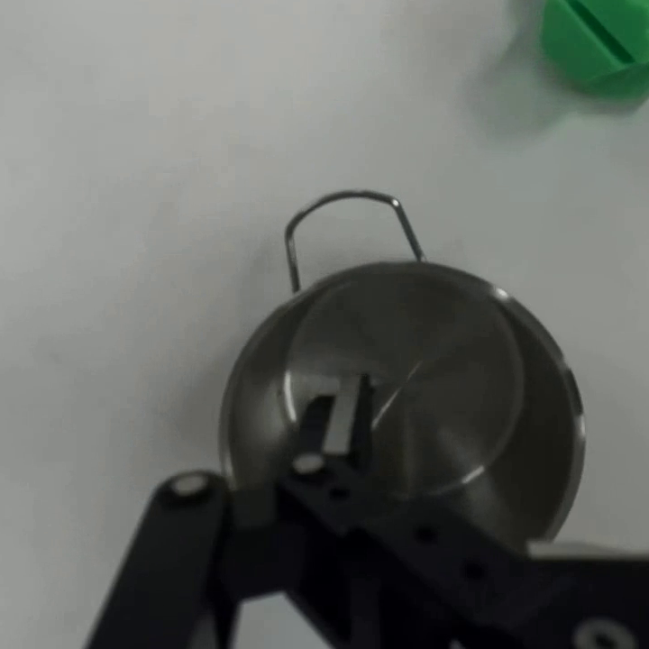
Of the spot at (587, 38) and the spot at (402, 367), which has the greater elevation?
the spot at (587, 38)
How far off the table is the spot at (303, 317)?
about 18 millimeters
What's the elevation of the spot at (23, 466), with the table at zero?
about 0 millimeters
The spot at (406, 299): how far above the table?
about 19 millimeters
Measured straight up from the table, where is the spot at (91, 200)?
about 0 millimeters
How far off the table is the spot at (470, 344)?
about 17 millimeters
